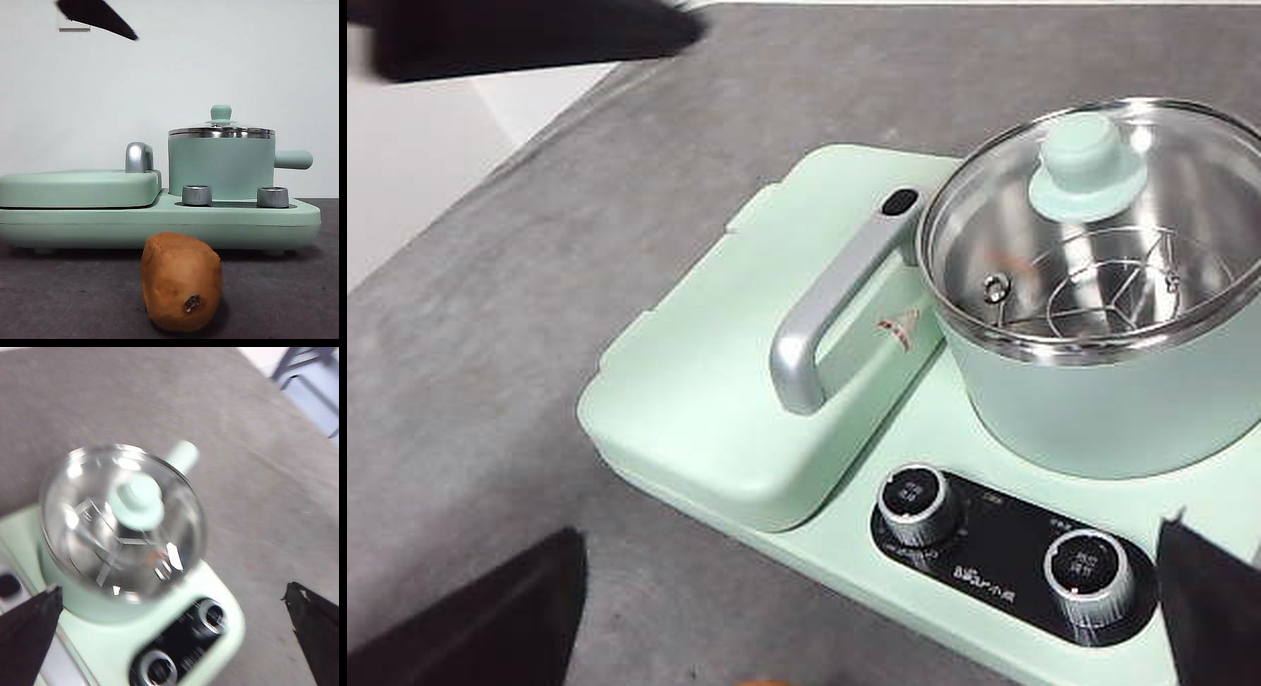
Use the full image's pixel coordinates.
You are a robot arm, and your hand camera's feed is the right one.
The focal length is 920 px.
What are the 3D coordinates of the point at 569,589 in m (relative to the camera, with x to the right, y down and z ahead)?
(-0.030, 0.031, 0.120)

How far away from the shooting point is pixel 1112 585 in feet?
1.139

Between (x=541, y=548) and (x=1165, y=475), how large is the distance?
333 mm

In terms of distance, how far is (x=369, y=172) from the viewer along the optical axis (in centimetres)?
153.2

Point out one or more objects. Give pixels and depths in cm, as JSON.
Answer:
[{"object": "steamer", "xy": [1129, 384], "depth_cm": 34.7}, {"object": "lid", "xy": [1102, 224], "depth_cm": 37.0}]

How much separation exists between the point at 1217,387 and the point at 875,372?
0.164 meters

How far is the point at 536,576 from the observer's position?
0.109 m

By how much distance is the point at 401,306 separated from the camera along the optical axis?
0.838 m

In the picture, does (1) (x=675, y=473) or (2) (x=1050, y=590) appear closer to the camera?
(2) (x=1050, y=590)

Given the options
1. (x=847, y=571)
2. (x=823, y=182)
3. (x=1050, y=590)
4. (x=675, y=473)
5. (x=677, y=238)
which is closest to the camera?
(x=1050, y=590)

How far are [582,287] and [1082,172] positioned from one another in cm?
49.6

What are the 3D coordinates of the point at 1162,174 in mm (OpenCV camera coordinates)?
(158, -75, 395)

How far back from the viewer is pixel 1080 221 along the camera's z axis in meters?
0.361

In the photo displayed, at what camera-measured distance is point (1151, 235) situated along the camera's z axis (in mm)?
363

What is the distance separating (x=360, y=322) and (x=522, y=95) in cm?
79.3

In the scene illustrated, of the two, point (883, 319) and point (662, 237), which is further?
point (662, 237)

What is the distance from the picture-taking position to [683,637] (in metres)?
0.492

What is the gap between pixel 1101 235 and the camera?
14.60 inches
